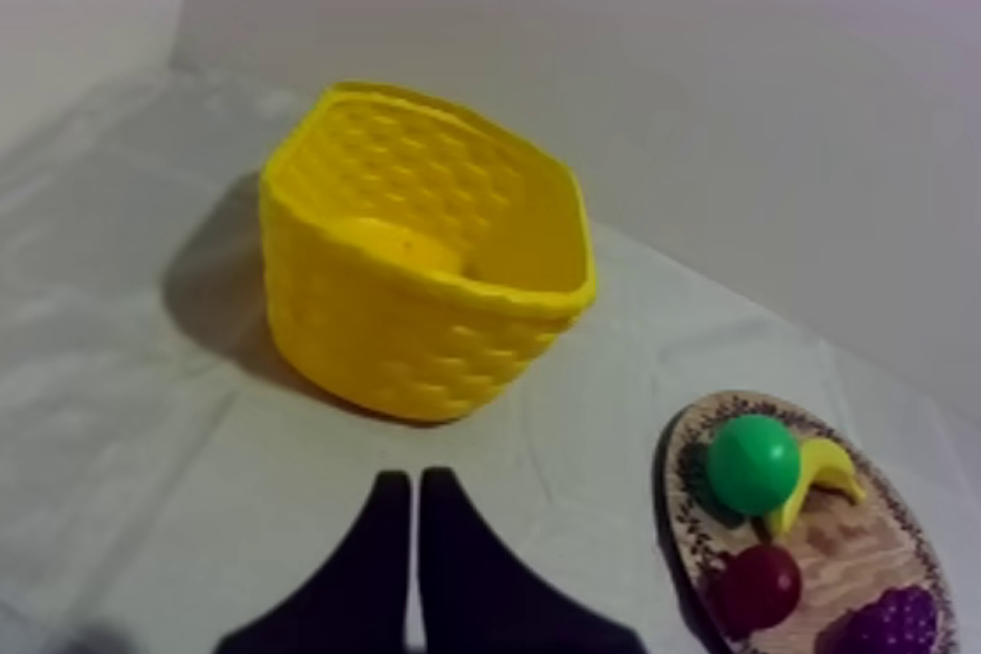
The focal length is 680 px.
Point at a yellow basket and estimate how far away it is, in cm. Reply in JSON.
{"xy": [368, 312], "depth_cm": 32.7}
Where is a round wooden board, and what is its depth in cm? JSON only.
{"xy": [859, 546], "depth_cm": 42.1}
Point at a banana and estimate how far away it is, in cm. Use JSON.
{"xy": [825, 463], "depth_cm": 43.9}
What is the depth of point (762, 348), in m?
0.62
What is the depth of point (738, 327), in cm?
63.4
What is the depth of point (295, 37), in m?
0.67
